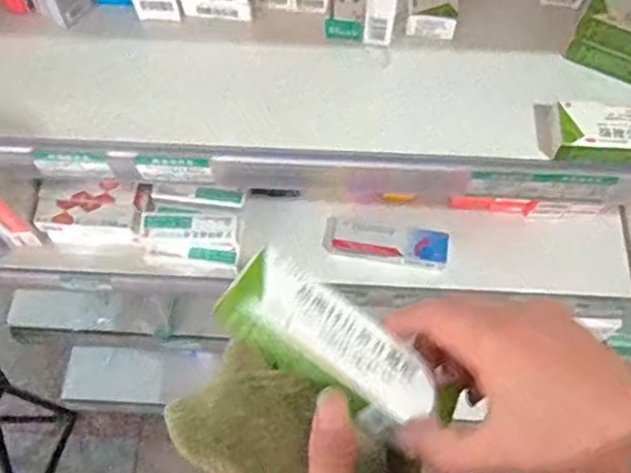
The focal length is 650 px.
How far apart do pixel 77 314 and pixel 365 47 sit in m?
0.69

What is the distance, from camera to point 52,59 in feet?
1.89

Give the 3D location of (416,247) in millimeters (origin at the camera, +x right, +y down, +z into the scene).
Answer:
(119, 13, 763)

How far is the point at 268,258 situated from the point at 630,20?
1.191ft

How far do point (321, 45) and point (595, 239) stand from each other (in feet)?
1.50

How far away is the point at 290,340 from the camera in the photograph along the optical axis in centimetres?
33.5

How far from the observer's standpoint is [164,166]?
0.53 metres

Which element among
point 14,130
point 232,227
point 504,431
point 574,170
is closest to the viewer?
point 504,431

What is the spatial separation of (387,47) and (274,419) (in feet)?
1.14

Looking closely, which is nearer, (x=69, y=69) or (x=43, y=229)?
(x=69, y=69)

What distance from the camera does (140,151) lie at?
51.8cm

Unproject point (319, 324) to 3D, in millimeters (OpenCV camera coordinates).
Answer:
(2, 47, 347)

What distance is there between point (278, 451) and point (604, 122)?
0.35m

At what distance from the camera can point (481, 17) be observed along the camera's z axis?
0.56 metres

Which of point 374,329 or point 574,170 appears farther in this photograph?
point 574,170

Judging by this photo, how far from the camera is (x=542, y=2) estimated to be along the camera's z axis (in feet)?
1.87

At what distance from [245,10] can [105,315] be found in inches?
24.61

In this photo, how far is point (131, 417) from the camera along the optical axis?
130.2cm

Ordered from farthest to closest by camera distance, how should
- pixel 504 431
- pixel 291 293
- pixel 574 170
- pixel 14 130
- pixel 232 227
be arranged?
pixel 232 227
pixel 14 130
pixel 574 170
pixel 291 293
pixel 504 431

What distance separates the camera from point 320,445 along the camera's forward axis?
1.037ft

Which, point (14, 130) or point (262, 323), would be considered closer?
point (262, 323)

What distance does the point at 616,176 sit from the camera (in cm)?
50.4

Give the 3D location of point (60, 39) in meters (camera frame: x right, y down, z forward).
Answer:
(-0.224, -0.173, 0.584)
